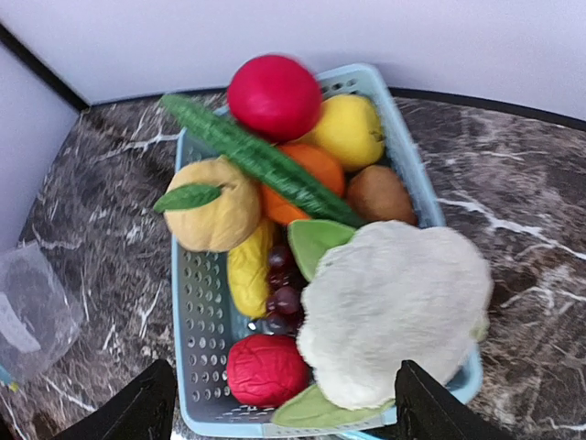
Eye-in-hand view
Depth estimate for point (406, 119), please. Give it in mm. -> approx. 330 millimetres
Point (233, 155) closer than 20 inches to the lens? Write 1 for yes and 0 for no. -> 1
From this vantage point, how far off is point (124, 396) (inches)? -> approx. 2.7 inches
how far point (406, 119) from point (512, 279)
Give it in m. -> approx. 0.207 metres
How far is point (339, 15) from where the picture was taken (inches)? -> approx. 12.0 inches
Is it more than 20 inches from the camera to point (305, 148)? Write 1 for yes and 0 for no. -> 0
